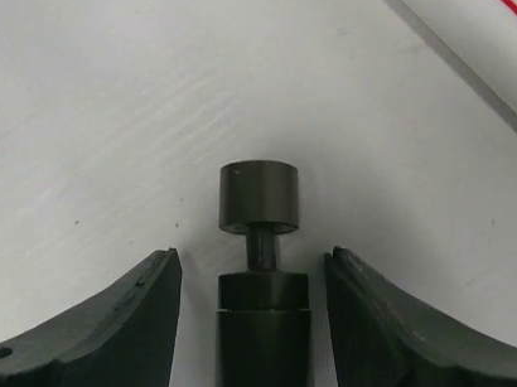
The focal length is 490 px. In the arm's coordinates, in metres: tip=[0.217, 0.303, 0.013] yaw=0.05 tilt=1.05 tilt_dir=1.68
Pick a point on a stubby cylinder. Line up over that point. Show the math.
Stubby cylinder: pixel (265, 383)
Going straight down, the gripper lands at: (252, 262)
Error right in the image ~ 0.005 m
Error up in the image ~ -0.031 m
Image right, in the arm's axes = (cos(yaw), sin(yaw)) = (cos(0.05), sin(0.05)) = (0.999, 0.050)
Image up, in the arm's axes = (-sin(yaw), cos(yaw)) = (-0.050, 0.999)
Move = error right * image right + error up * image up = 0.005 * (0.999, 0.050) + (-0.031) * (-0.050, 0.999) = (0.007, -0.031) m
New position = tip + move = (0.217, 0.303) + (0.007, -0.031) = (0.224, 0.272) m
Distance to move = sqrt(0.007**2 + (-0.031)**2) = 0.032 m
Lined up to begin with (within 0.02 m)? 0.032 >= 0.02, so no
